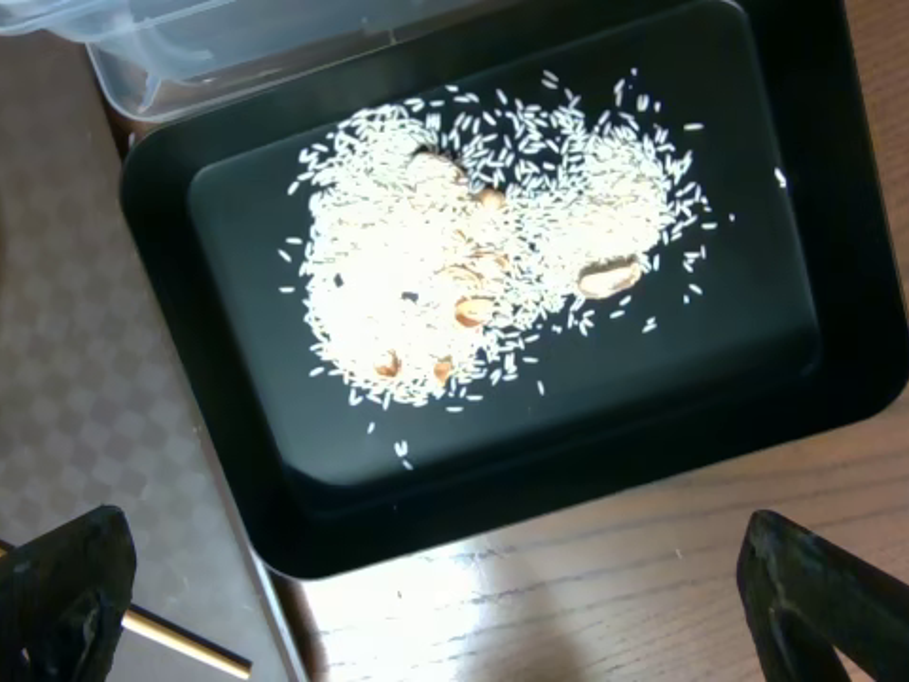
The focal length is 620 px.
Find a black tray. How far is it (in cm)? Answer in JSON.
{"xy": [767, 362], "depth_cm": 27.4}
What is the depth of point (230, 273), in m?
0.270
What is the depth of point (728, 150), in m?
0.260
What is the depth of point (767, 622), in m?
0.087
